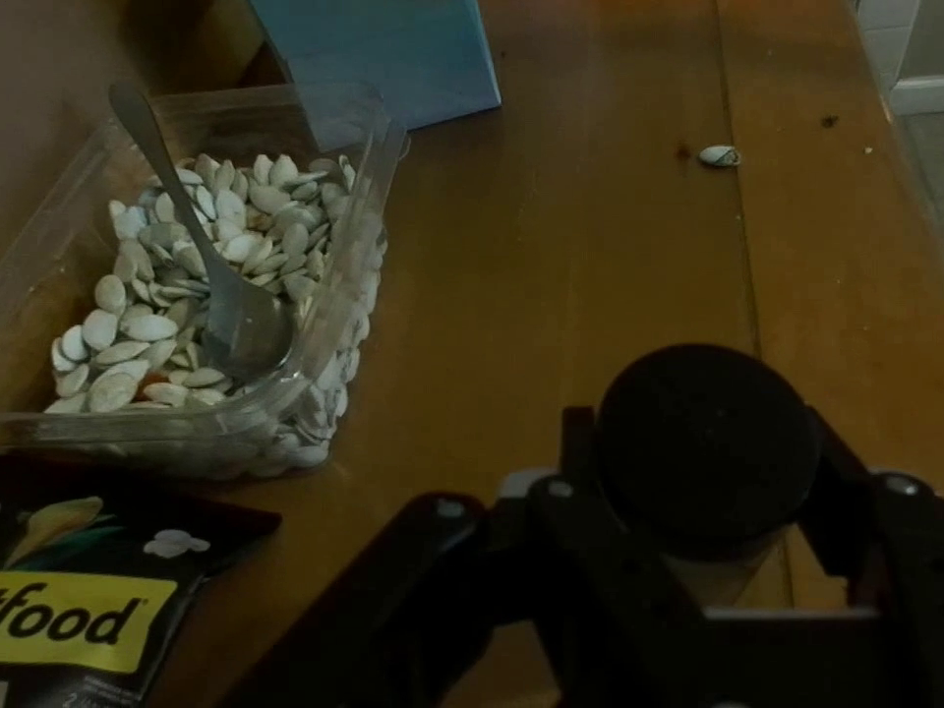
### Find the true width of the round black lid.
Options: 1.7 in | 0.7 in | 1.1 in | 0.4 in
1.7 in

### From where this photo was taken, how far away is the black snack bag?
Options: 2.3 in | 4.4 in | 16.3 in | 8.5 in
8.5 in

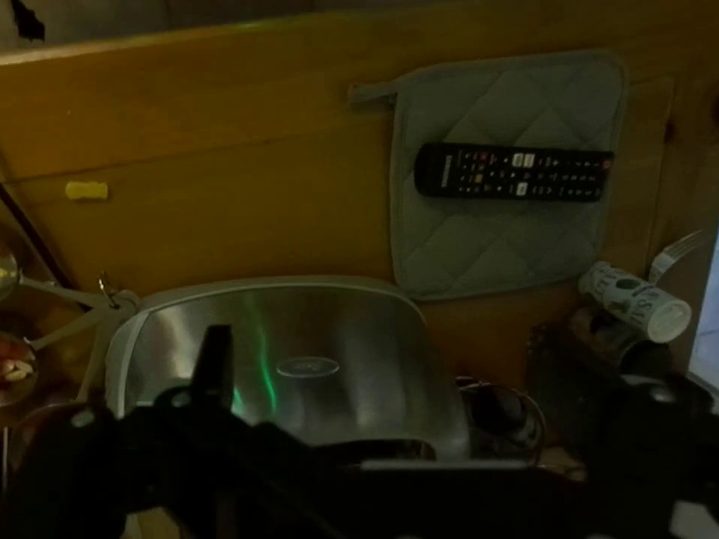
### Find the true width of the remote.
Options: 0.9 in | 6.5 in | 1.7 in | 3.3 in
1.7 in

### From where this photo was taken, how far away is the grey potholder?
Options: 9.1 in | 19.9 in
19.9 in

